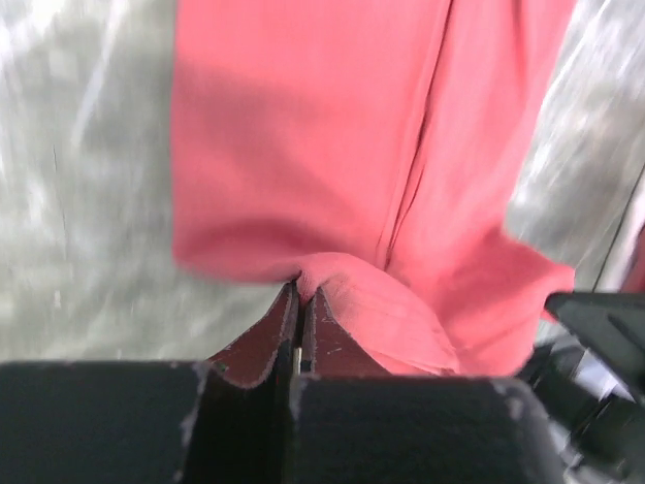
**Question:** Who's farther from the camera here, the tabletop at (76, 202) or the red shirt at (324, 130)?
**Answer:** the red shirt

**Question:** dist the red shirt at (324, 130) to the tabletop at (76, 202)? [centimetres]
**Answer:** 11.9 centimetres

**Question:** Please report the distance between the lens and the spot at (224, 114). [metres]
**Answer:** 0.180 metres

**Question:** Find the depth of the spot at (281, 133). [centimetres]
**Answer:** 19.6 centimetres

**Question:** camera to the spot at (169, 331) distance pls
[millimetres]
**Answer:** 215 millimetres

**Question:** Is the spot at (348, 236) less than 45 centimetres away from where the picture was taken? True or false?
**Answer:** true

